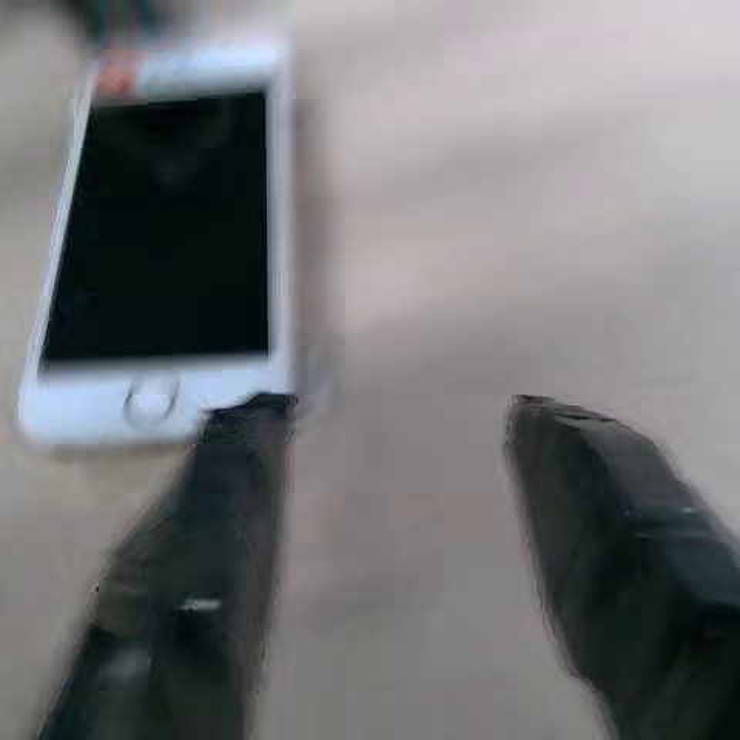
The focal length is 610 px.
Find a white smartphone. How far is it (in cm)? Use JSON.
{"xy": [171, 355], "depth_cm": 13.6}
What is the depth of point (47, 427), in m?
0.131
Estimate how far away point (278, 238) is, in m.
0.149
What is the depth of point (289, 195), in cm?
15.6
